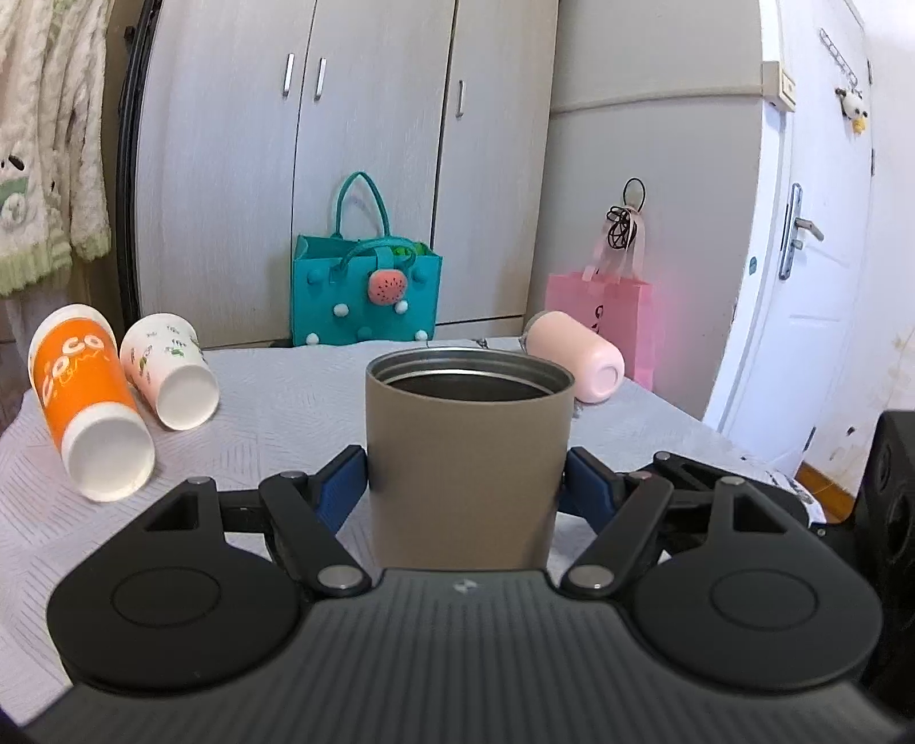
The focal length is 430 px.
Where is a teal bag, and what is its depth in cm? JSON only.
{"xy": [366, 292], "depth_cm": 77.0}
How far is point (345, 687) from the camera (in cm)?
3.8
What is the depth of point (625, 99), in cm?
87.2
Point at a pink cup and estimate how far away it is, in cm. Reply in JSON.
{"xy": [578, 355], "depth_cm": 36.6}
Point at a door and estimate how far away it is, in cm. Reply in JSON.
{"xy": [801, 229], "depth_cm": 70.5}
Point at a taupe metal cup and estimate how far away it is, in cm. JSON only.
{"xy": [466, 458], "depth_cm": 11.4}
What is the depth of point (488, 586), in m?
0.058
